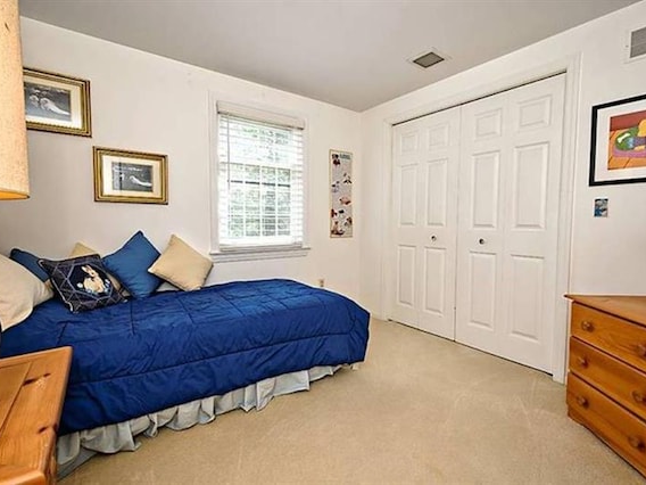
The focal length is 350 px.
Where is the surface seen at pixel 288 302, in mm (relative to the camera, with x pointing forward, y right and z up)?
(2344, -232, -401)

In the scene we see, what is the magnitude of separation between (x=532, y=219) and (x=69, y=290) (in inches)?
126

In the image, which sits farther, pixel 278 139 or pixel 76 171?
pixel 278 139

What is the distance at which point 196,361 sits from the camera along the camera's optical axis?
186 cm

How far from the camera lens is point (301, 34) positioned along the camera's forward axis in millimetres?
2469

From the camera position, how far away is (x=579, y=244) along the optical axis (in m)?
2.33

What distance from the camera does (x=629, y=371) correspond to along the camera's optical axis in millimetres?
1599

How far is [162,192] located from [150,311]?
118cm

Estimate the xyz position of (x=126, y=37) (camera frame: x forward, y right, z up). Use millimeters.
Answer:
(2537, -1417, 1484)

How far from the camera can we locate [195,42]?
2602 millimetres

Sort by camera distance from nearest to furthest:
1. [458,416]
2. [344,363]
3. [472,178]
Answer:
[458,416] < [344,363] < [472,178]

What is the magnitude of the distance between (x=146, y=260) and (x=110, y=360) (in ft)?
3.80

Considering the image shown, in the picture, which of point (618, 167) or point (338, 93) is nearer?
point (618, 167)

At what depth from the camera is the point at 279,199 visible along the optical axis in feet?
11.8

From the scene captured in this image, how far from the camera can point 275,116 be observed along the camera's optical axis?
346cm

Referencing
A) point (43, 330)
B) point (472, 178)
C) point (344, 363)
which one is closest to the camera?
point (43, 330)

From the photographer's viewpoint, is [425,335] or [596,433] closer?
[596,433]

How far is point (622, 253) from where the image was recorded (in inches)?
83.5

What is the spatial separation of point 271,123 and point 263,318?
2.13 m

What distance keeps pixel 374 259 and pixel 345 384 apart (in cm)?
186

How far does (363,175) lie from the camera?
13.6 ft

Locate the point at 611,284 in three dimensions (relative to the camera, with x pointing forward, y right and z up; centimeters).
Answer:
(217, 183, -26)

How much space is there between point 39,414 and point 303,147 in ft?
10.5
